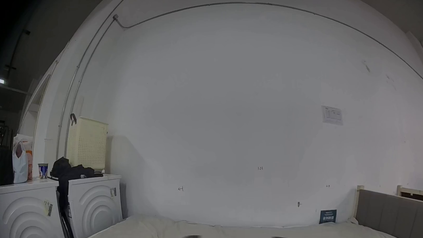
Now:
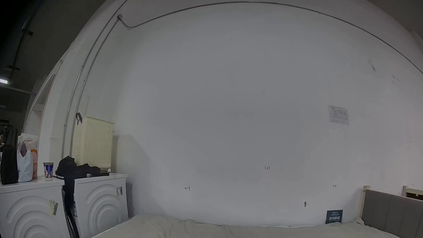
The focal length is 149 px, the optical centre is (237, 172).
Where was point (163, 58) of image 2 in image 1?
[157, 58]
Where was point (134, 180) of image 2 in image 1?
[128, 181]
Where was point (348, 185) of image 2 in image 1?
[342, 185]
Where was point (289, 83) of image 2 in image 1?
[283, 84]
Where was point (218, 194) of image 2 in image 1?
[212, 195]
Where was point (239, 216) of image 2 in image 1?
[232, 217]
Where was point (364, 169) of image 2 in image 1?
[357, 169]
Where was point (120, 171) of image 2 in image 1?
[114, 172]
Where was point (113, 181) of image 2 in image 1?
[107, 182]
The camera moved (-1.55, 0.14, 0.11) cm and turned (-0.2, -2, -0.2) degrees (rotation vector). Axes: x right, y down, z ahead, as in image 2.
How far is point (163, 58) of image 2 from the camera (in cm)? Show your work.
Same point in image 1: (157, 58)
Lens distortion: too large to triangulate
Depth ≈ 117.6 cm
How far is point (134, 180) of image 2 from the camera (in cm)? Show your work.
Same point in image 1: (128, 181)
Lens distortion: too large to triangulate
Depth ≈ 124.3 cm
